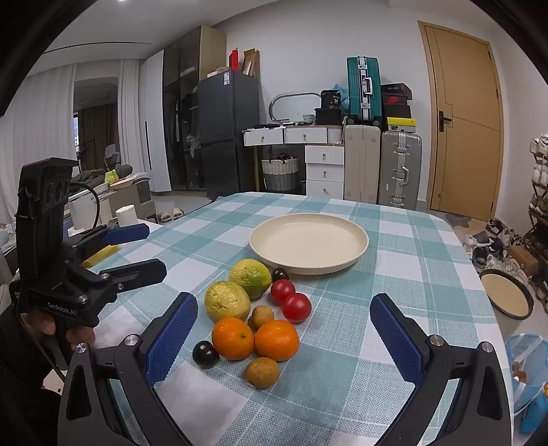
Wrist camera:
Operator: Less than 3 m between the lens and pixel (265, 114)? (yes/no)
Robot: Yes
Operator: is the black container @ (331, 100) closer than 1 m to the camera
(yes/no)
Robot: No
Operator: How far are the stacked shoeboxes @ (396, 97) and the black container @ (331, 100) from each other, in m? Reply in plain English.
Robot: They're about 0.63 m apart.
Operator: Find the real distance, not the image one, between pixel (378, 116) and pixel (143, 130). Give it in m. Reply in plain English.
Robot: Estimated: 3.27 m.
